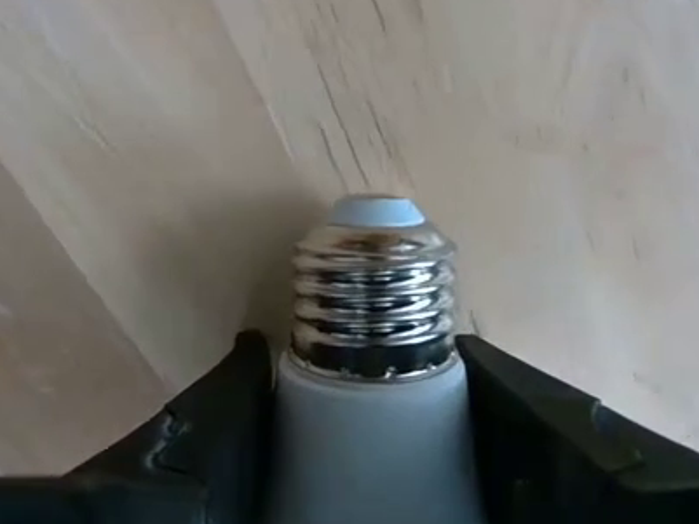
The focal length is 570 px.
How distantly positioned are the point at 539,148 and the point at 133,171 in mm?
69

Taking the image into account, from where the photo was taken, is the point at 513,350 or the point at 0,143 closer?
the point at 0,143

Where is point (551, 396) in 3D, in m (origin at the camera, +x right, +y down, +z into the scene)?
(0.028, 0.019, 0.079)

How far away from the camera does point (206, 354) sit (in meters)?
0.11

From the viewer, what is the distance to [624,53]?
94mm

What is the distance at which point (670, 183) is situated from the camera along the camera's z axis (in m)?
0.10

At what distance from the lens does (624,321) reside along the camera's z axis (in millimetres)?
116

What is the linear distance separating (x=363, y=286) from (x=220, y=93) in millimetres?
39

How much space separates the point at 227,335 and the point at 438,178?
1.93 inches

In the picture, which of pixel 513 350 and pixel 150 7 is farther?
pixel 513 350

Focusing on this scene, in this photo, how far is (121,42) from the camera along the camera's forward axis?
8.4 cm

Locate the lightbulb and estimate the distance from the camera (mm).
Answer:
(373, 383), 81 mm

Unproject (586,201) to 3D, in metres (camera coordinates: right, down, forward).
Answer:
(0.042, -0.011, 0.104)

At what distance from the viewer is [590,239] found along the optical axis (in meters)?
0.11

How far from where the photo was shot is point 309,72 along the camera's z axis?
8.9 cm

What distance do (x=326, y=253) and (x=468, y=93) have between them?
3.6 centimetres

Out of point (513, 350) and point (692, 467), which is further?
point (513, 350)

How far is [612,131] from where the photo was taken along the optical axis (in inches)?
3.89
